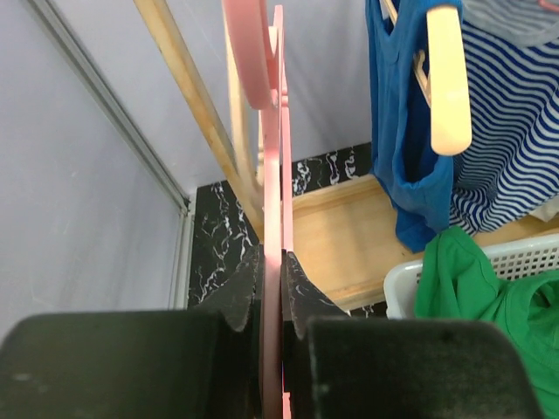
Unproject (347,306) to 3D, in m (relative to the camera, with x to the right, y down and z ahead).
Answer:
(0.016, 0.023, 0.082)

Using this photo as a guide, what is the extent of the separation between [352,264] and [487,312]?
0.241 metres

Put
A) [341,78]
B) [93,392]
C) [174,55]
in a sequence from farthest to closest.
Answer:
[341,78], [174,55], [93,392]

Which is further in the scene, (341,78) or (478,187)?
(341,78)

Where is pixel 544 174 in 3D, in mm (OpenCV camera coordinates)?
(271, -40, 346)

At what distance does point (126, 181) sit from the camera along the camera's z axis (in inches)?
26.03

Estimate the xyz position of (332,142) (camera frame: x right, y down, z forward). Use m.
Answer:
(0.122, -0.165, 0.804)

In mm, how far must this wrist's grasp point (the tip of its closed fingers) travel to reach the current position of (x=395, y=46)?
256

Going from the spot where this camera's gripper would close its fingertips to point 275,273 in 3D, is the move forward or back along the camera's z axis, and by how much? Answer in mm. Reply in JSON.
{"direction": "back", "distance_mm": 29}

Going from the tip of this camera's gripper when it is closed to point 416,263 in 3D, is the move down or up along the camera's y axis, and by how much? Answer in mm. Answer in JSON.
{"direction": "down", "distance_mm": 50}

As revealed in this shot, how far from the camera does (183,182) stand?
0.847m

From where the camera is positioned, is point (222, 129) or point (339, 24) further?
point (339, 24)

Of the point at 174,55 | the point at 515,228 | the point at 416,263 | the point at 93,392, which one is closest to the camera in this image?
the point at 93,392

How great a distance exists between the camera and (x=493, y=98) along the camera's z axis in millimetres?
390

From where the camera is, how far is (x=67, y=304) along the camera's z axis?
455mm

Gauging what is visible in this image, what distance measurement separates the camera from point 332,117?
75.1cm

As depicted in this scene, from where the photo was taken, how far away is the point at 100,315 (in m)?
0.034

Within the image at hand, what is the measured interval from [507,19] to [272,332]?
1.315 ft

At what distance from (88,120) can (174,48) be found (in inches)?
14.25

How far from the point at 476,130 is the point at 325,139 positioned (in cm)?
39.5

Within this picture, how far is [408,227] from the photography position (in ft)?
1.906

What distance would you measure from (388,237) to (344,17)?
1.315 feet

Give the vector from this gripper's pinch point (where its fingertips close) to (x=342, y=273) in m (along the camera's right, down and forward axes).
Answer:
(0.111, 0.088, 0.450)

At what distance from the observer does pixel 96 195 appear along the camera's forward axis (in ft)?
1.852

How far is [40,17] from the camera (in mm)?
522

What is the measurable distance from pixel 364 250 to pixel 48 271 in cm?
48.9
